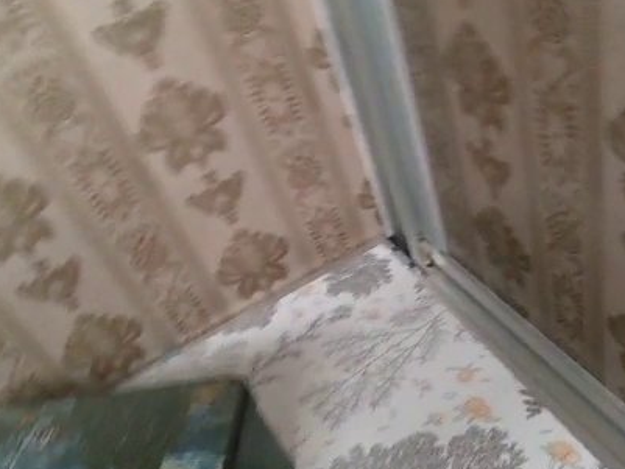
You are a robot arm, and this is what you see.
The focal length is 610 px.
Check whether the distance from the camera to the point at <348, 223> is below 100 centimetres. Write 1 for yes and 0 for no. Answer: 1
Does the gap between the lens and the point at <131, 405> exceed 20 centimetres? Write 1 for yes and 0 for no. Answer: 1
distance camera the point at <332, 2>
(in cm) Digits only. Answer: 44.4
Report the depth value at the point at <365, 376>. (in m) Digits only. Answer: 0.424
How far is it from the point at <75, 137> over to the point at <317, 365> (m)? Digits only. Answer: 0.232
